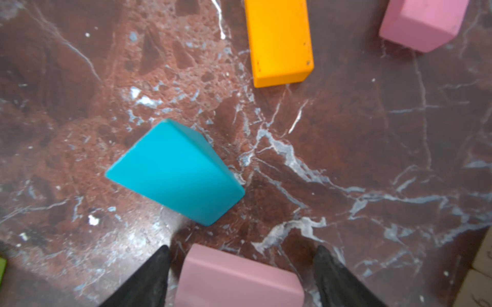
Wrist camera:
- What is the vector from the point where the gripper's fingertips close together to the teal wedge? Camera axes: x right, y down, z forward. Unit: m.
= -0.025, -0.043, -0.022
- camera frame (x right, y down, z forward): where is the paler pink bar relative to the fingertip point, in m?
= 0.001, 0.007, -0.009
